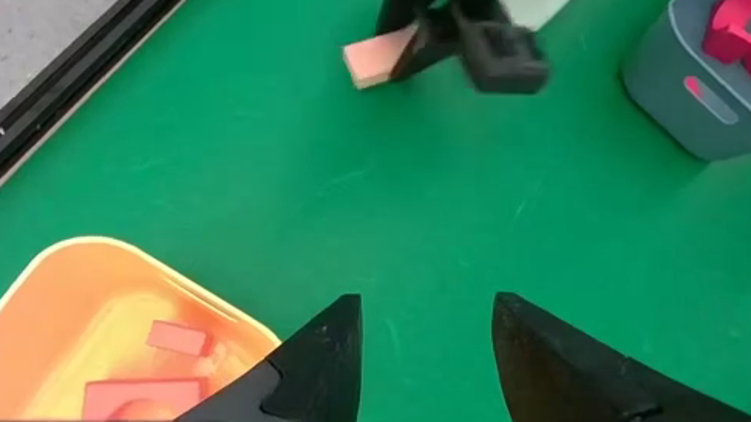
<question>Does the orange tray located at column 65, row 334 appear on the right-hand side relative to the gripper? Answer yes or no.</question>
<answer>No</answer>
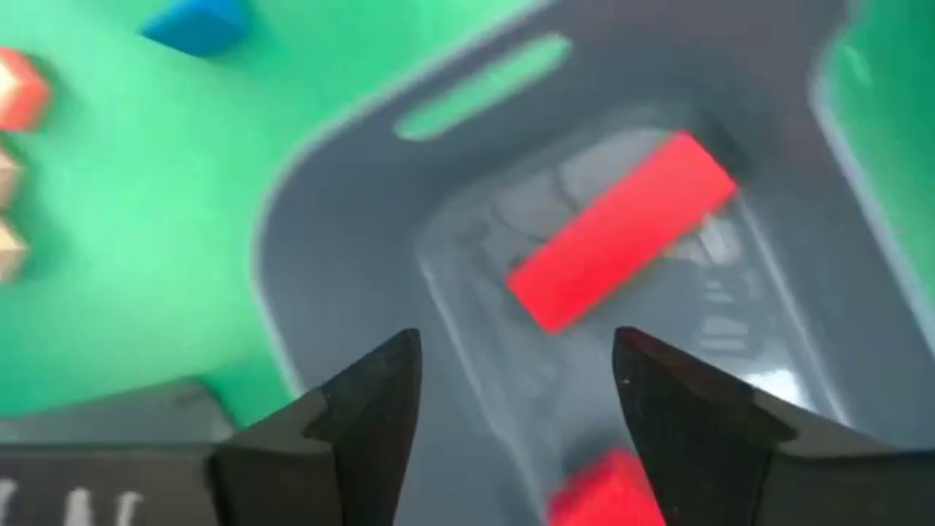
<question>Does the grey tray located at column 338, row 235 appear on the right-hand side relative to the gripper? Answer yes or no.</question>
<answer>No</answer>
